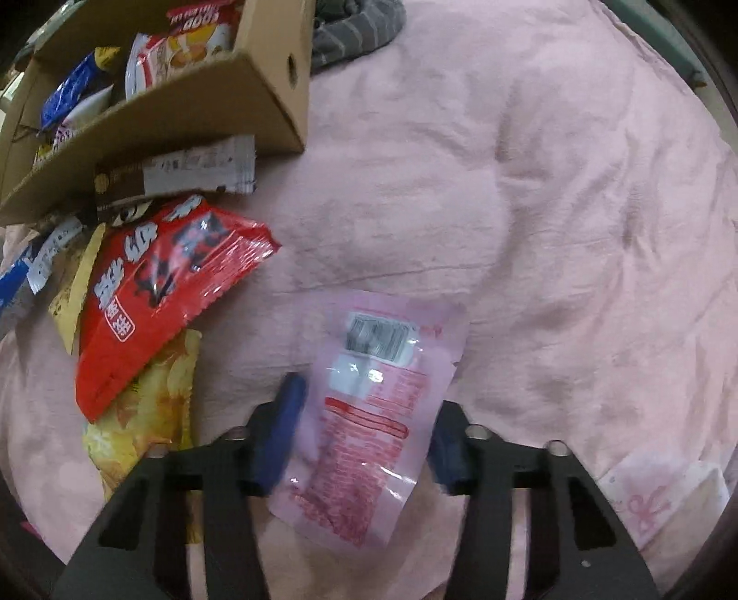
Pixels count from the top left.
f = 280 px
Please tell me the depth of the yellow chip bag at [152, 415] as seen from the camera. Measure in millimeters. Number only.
78
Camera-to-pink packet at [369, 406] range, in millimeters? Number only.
94
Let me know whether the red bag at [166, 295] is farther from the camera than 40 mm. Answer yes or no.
Yes
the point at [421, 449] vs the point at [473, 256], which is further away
point at [473, 256]
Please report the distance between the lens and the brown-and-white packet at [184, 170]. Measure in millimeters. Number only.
96
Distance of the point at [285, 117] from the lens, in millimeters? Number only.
95
